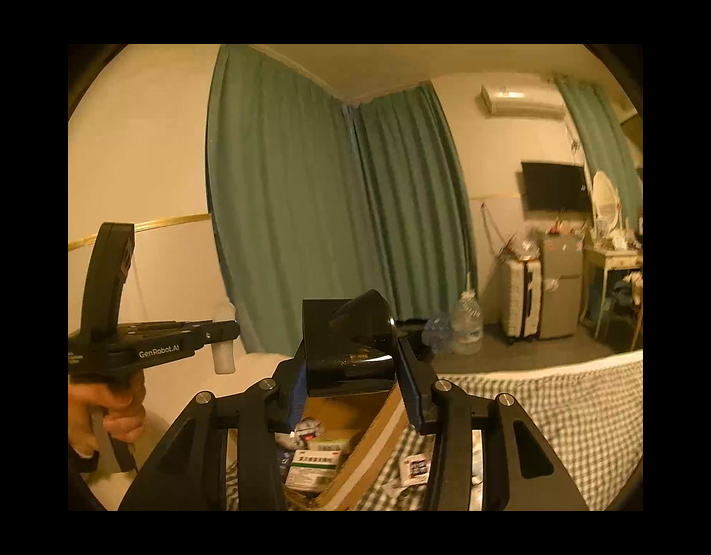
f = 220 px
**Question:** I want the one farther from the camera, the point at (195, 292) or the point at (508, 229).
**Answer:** The point at (508, 229)

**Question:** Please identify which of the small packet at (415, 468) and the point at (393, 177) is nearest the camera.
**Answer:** The small packet at (415, 468)

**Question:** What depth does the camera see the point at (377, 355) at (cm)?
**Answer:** 10.6 centimetres

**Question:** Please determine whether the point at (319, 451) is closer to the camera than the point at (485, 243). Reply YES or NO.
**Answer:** YES

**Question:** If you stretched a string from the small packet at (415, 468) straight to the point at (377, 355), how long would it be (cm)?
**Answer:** 31.1 centimetres

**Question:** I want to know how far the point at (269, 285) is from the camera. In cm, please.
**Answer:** 96.2 centimetres

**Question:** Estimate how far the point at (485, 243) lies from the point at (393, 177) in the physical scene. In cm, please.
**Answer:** 101.7 centimetres

